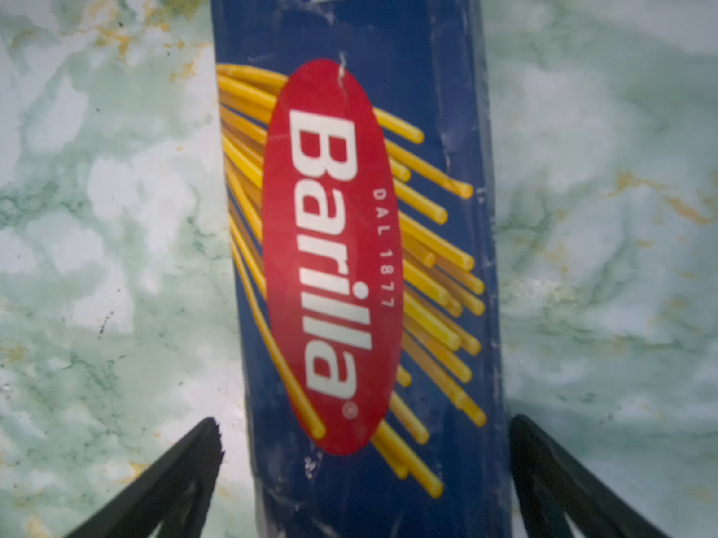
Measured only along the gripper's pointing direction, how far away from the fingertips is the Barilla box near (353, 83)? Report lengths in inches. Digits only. 0.7
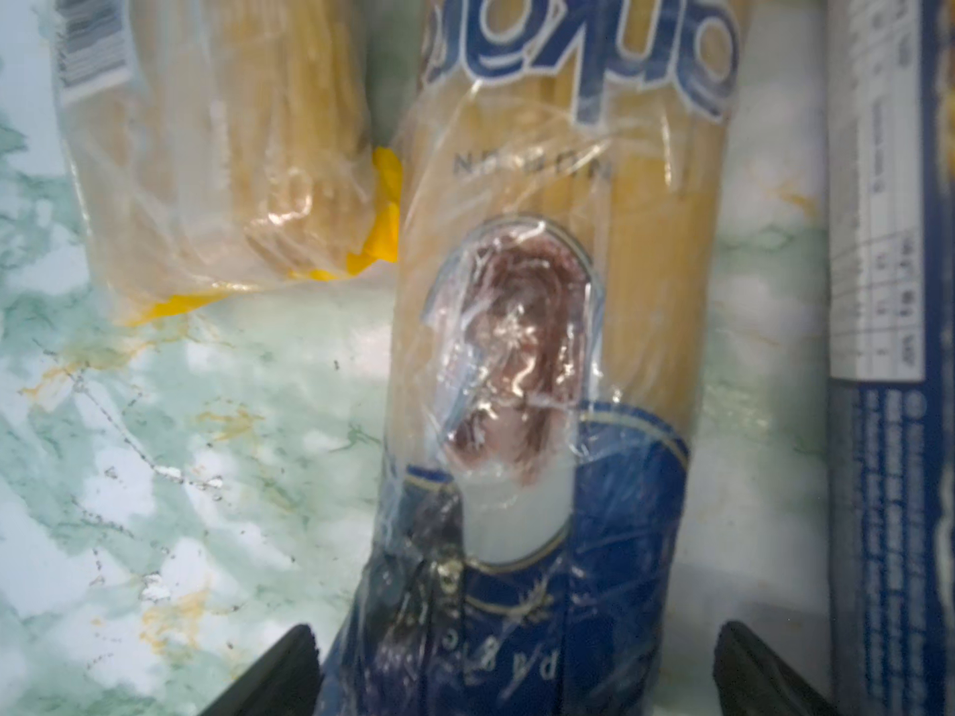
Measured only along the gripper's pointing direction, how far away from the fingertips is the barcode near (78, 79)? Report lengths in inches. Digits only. 1.9
